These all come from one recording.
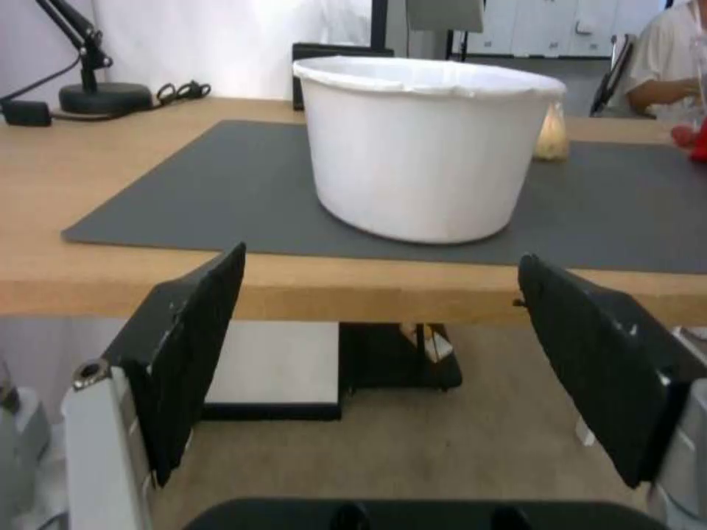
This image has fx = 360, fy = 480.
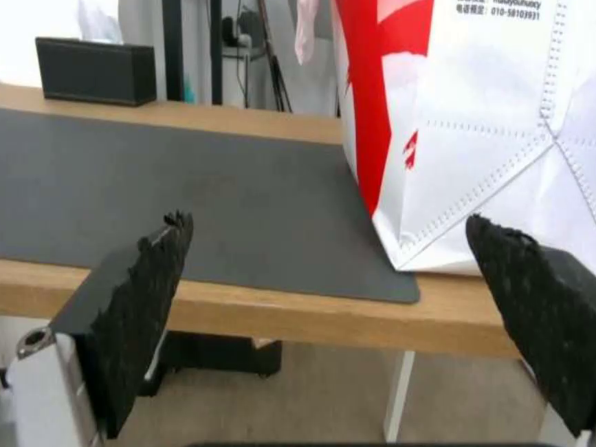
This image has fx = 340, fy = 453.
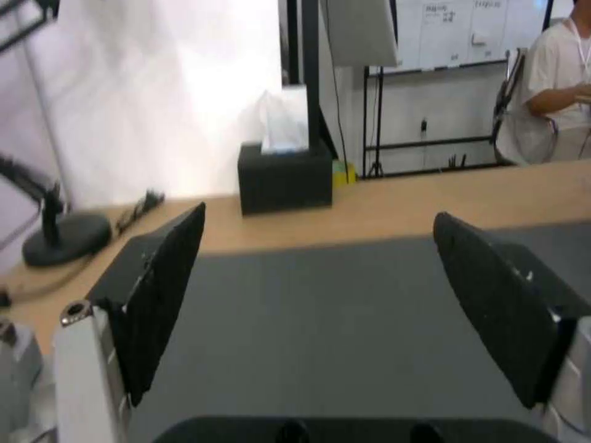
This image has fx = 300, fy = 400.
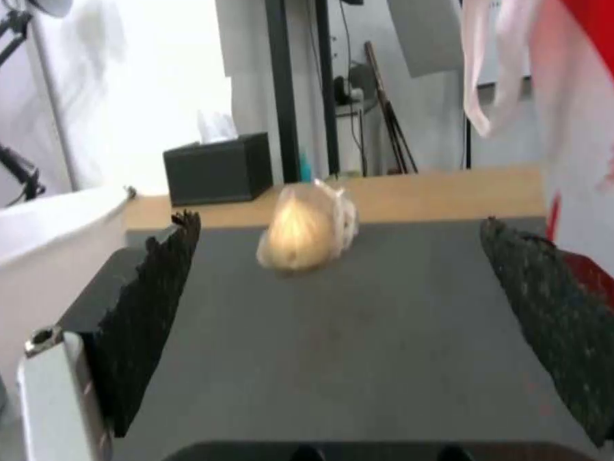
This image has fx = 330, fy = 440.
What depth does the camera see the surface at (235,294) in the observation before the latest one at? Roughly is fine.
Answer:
~18 in
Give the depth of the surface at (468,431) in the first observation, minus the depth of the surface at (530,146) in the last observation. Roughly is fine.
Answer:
-51 in
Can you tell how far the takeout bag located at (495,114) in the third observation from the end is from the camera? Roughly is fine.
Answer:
~10 in
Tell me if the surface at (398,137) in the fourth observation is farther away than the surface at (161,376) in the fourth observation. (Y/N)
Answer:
Y
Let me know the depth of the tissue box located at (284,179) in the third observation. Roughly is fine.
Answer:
~25 in
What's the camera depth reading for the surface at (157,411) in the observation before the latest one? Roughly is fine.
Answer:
~12 in
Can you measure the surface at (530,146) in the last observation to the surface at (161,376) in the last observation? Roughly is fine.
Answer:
~115 in
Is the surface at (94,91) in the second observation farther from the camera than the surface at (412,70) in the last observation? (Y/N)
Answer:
N
